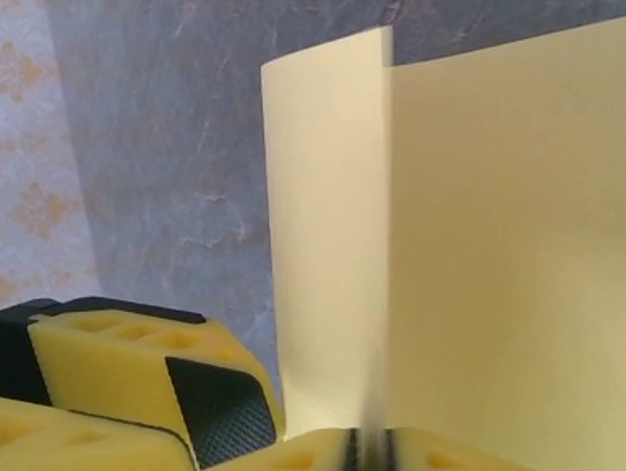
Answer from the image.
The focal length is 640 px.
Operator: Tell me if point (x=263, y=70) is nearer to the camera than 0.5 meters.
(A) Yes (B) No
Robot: (A) Yes
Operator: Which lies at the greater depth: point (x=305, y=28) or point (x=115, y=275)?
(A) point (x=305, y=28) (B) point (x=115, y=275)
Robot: (B) point (x=115, y=275)
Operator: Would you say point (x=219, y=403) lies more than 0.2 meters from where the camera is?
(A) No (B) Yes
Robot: (A) No
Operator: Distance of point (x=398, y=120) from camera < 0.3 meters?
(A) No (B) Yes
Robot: (B) Yes
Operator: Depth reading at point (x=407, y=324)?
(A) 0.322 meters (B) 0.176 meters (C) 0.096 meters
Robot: (B) 0.176 meters
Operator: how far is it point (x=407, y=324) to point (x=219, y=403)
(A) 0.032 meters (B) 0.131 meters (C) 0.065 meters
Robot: (C) 0.065 meters
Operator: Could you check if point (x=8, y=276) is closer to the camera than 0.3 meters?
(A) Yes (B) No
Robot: (B) No
